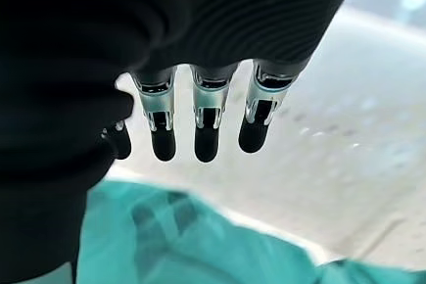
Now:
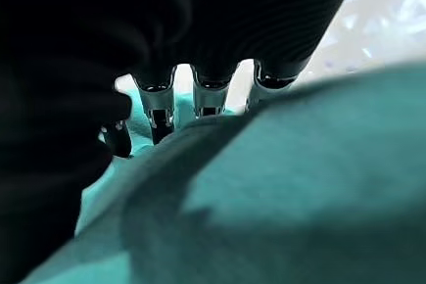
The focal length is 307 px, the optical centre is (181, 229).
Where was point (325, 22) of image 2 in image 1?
on the gripper
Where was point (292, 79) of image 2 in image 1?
on the gripper
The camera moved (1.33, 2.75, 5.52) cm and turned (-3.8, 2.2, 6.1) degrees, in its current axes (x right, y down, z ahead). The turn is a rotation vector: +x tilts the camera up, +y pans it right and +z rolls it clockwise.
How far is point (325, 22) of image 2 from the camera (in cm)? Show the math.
In image 1: it moves with the camera, so can't triangulate
Depth: about 8.8 cm
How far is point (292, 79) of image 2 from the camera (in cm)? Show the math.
In image 1: it moves with the camera, so can't triangulate
Depth: about 11.8 cm
